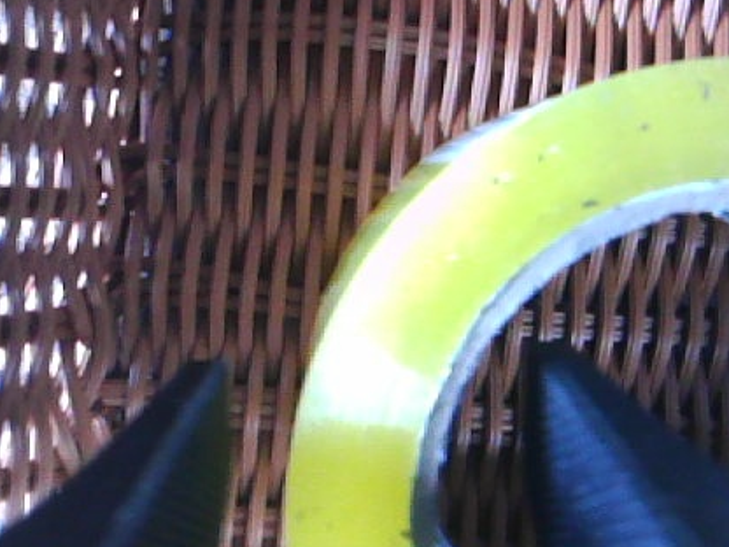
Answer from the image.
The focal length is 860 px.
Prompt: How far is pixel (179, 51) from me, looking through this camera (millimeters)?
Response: Roughly 157 mm.

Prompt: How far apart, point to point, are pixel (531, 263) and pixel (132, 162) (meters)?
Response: 0.087 m

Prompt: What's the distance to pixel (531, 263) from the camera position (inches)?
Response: Roughly 4.0 in.

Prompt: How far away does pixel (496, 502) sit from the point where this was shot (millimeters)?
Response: Roughly 167 mm from the viewpoint.

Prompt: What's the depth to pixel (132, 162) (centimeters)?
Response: About 15.9 cm from the camera.

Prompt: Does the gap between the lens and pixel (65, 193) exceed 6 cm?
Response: yes

